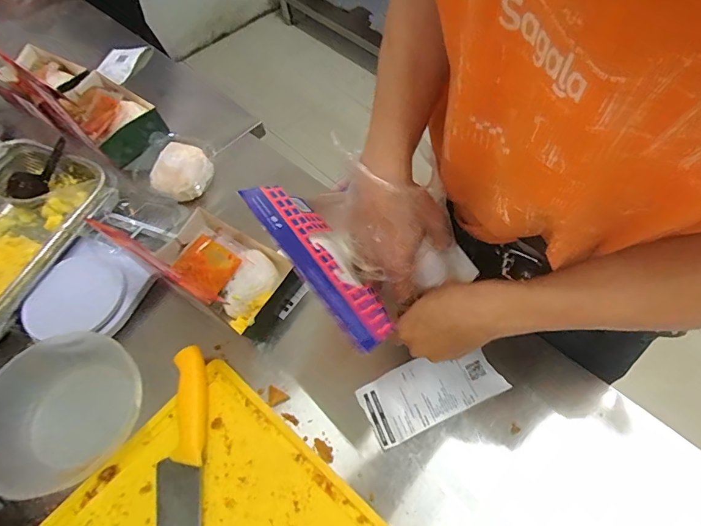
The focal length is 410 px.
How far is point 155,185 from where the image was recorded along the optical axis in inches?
25.69

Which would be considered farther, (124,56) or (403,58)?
(124,56)

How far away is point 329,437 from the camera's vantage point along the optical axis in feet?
1.595

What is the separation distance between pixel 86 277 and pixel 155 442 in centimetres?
22.8

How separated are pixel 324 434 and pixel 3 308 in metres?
0.429

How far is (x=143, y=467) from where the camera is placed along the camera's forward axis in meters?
0.477

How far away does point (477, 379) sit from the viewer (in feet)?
1.586

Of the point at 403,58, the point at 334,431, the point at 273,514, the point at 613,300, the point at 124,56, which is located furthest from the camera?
the point at 124,56

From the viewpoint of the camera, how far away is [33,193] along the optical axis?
0.648 metres

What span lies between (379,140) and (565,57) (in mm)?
193

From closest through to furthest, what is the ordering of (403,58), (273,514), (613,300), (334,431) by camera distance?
(613,300) → (403,58) → (273,514) → (334,431)

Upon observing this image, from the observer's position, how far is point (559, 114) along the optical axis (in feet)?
0.685

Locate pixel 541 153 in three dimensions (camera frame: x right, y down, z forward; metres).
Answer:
(0.115, -0.065, 0.232)

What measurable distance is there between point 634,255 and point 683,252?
0.030 metres

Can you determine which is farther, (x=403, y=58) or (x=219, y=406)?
(x=219, y=406)

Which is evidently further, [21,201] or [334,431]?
[21,201]

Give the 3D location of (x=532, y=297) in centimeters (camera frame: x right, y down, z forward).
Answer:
(15.3, 2.9, 32.7)

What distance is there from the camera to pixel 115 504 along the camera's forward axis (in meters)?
0.464

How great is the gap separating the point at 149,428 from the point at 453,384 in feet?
1.182

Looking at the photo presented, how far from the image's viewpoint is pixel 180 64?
6.429 ft

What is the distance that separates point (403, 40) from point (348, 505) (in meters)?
0.466

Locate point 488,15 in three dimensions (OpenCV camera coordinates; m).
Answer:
(0.081, -0.144, 0.230)

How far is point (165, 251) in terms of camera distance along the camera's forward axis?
22.51 inches
